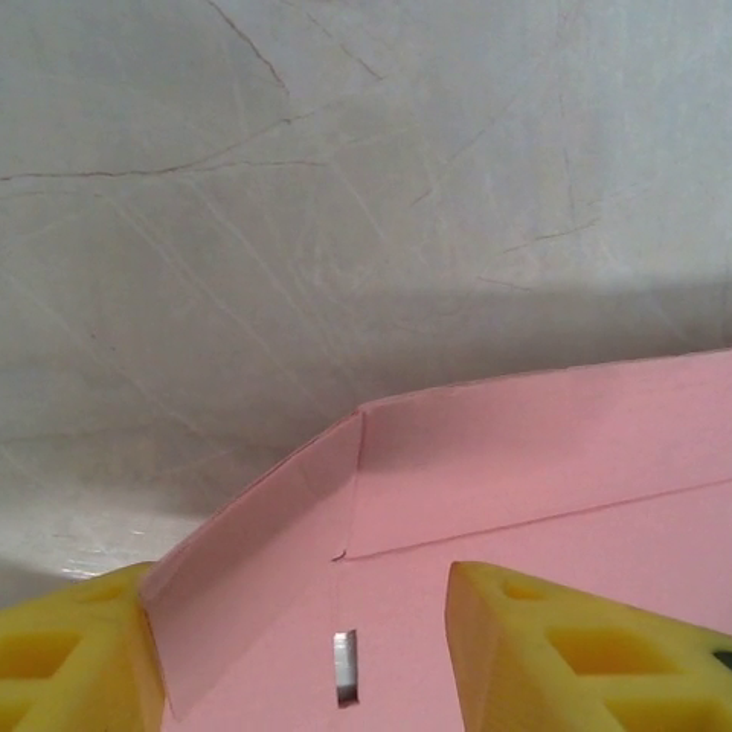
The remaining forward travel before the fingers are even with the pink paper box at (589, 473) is 4 centimetres.
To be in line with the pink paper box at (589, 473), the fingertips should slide 6 centimetres to the right.
